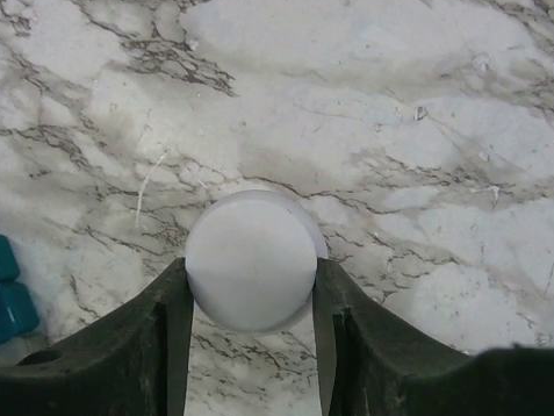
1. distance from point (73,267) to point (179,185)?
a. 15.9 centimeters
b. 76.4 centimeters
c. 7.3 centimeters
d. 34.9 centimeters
c.
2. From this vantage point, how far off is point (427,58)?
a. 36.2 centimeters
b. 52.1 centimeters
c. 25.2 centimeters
c.
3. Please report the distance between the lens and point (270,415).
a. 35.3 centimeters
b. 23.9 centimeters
b.
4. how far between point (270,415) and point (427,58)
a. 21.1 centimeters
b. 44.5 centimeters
a.
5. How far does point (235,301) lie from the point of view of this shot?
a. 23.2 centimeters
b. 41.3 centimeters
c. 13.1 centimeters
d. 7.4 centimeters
c.
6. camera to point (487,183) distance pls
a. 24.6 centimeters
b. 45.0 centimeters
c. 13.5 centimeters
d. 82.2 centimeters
a.
